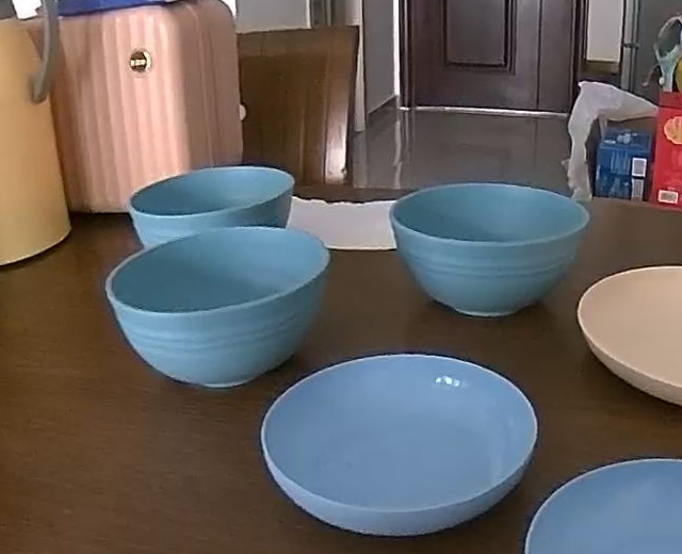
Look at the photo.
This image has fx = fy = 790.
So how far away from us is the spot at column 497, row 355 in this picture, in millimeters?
roughly 544 millimeters
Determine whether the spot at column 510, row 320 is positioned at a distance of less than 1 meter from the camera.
yep
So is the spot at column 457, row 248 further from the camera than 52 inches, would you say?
nope
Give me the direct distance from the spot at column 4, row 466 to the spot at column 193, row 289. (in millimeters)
roughly 197 millimeters
